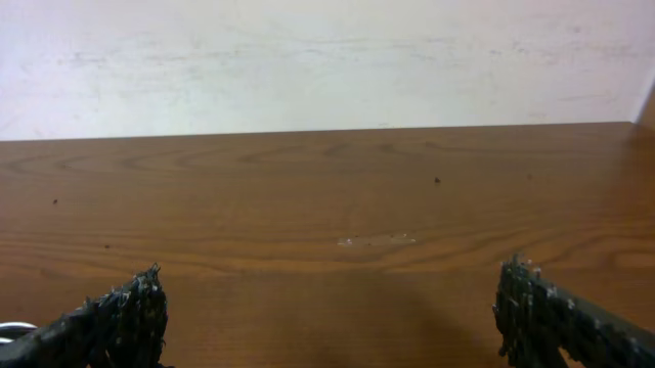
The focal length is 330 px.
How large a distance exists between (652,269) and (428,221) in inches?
7.88

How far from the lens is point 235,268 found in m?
0.327

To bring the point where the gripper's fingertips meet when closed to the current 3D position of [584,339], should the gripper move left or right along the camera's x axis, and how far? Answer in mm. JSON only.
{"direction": "right", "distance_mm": 50}

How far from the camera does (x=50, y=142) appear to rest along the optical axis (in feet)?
2.013

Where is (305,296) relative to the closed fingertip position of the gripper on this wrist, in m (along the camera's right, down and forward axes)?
(-0.017, 0.067, 0.199)

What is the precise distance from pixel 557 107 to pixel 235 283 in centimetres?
62.3

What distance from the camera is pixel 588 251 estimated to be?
1.058 ft

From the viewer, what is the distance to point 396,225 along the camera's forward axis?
1.217 feet

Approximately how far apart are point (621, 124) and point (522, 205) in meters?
0.370

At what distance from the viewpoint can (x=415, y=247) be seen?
0.339 metres

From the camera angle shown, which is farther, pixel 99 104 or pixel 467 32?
pixel 99 104

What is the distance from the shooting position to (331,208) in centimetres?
40.5

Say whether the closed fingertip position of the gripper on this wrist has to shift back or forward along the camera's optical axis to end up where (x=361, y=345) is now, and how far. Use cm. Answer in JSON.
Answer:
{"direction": "forward", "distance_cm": 15.9}

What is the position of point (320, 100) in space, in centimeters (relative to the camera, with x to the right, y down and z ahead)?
(-0.6, -14.4, 58.5)

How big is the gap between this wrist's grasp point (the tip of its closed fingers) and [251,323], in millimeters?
206

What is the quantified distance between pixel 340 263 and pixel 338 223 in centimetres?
6.2

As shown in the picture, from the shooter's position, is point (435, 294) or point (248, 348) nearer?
point (248, 348)

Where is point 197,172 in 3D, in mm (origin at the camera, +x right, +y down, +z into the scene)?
(-190, -15, 495)

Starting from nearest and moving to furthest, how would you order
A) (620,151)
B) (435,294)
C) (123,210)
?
(435,294)
(123,210)
(620,151)

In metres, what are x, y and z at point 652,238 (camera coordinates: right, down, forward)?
(0.334, 0.058, 0.336)

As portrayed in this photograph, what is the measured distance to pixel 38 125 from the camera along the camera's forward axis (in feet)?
1.998

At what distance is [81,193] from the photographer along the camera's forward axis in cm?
45.8

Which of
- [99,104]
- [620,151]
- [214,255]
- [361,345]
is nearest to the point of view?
[361,345]

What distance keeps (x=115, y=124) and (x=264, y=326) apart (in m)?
0.527

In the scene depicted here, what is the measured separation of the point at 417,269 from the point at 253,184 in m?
0.249

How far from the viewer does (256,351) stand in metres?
0.252

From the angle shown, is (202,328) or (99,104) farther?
(99,104)
